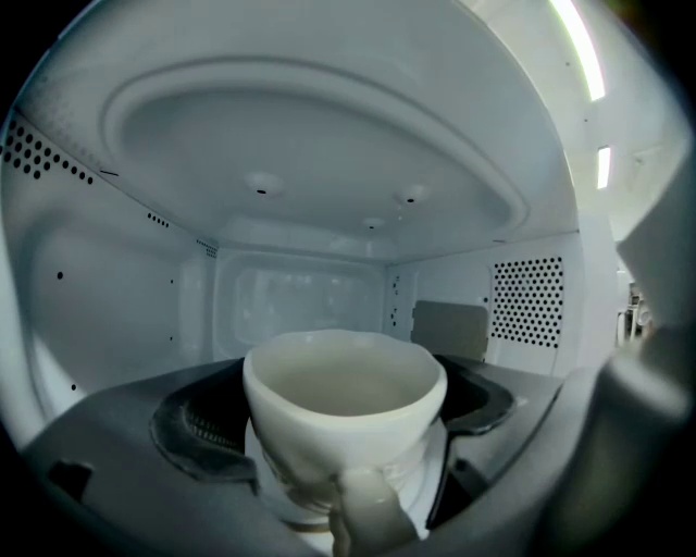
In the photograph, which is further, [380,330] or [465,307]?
[380,330]

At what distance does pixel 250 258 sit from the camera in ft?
0.744

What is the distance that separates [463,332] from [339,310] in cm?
18.3

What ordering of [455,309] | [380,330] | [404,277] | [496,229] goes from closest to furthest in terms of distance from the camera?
[496,229] < [455,309] < [404,277] < [380,330]

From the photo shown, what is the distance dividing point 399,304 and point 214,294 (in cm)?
28.5

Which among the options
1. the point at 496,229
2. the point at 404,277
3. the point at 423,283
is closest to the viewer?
the point at 496,229

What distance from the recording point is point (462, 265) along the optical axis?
0.504 ft

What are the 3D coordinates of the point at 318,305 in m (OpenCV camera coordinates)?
(-0.047, 0.042, 0.260)

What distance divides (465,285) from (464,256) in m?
0.031

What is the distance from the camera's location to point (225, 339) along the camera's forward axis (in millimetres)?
210

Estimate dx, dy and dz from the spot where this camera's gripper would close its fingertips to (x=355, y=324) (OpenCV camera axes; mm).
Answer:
(6, 26, 168)

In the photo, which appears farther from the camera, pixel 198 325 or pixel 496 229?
pixel 198 325

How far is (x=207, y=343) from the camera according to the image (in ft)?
0.607

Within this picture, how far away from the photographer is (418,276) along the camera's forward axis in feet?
0.726

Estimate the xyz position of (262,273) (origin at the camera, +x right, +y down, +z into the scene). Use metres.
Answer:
(-0.130, -0.008, 0.236)

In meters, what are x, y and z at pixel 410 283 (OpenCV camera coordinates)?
(0.094, 0.007, 0.235)

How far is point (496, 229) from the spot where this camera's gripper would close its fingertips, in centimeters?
13.5

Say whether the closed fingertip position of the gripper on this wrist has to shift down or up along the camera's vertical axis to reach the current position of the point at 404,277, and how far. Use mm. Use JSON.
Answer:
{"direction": "up", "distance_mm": 55}

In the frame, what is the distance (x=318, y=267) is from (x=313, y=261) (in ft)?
0.036

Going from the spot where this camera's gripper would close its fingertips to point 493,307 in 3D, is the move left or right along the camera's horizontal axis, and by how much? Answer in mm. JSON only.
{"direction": "right", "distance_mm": 124}

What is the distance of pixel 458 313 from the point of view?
0.504 feet

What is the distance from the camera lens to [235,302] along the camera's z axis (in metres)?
0.221

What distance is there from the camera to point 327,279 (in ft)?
0.868

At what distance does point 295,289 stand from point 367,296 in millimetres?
121

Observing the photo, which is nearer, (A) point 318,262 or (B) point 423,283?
(B) point 423,283

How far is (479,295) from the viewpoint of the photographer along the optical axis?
133 millimetres

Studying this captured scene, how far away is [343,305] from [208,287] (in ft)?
0.686
